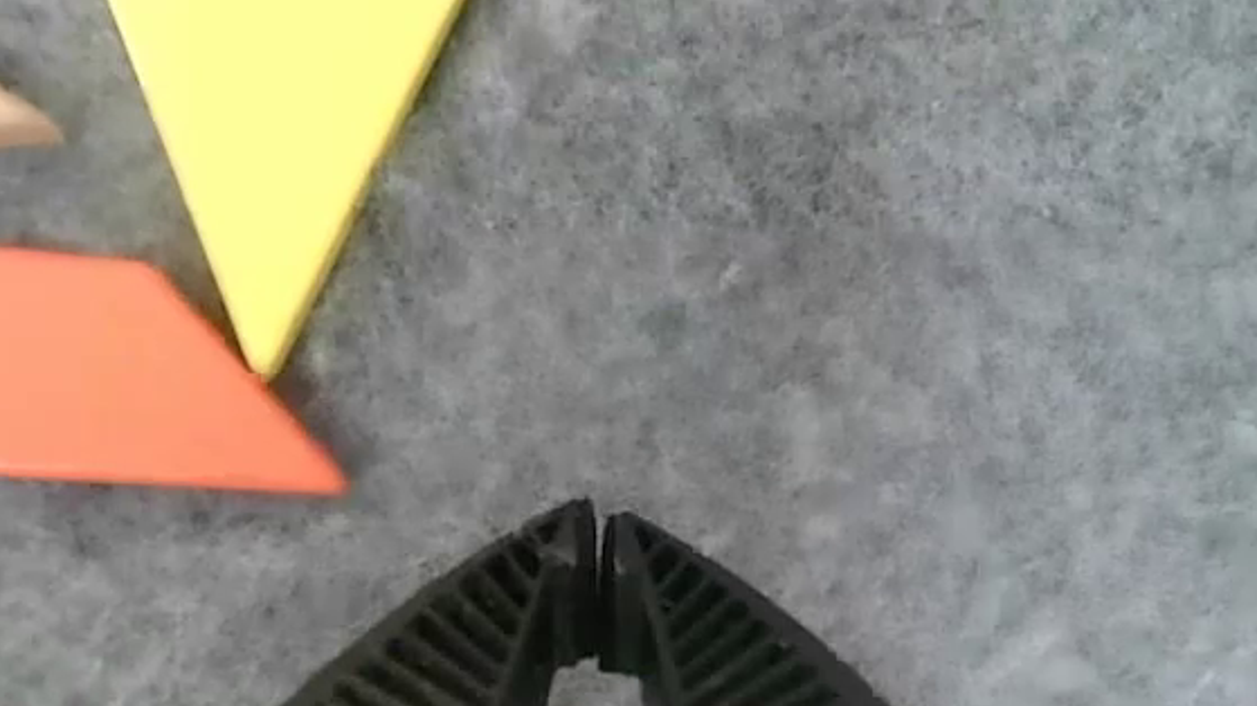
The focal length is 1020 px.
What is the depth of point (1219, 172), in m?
0.167
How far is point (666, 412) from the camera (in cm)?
14.6
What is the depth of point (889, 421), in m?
0.154
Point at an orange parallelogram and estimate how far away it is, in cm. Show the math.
Position in the image: (82, 376)
Endpoints: (134, 483), (147, 265)
Span in pixels = sqrt((147 - 134)^2 + (483 - 265)^2) = 218 px
Physical span ≈ 2.5 cm
Depth = focal length * physical span / span in pixels = 1020 * 2.5 / 218 = 11.7 cm
